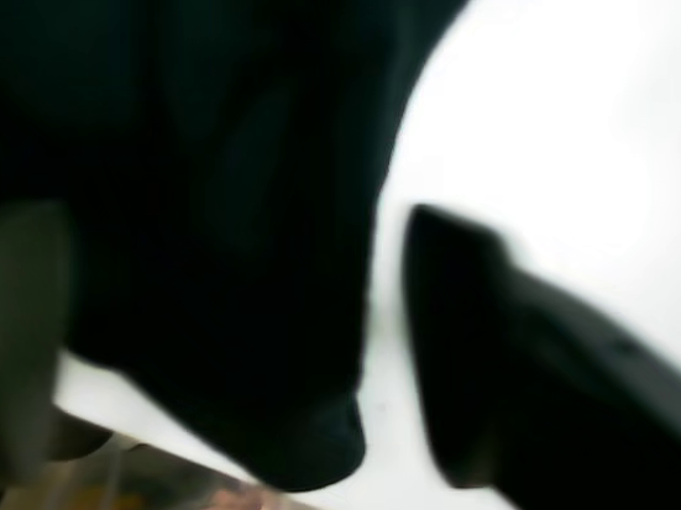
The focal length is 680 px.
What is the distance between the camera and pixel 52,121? 11.2 cm
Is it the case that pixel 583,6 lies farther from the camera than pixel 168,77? Yes
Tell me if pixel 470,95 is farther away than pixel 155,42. Yes
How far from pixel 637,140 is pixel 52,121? 11.7 cm
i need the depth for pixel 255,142 11.6 cm
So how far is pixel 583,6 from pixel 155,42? 8.4 cm
